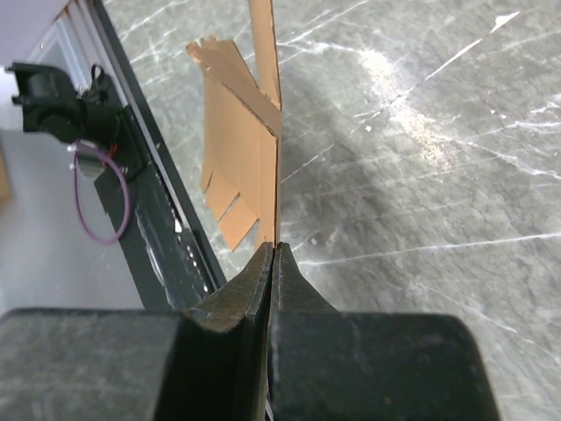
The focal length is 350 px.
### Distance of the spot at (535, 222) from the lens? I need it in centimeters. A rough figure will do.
31 cm

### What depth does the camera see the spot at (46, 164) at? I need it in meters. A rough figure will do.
0.65 m

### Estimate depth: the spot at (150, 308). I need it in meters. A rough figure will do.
0.51 m

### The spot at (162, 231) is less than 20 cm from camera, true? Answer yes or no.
No

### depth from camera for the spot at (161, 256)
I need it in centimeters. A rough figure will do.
51 cm

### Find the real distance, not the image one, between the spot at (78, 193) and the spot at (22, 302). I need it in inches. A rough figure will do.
10 in

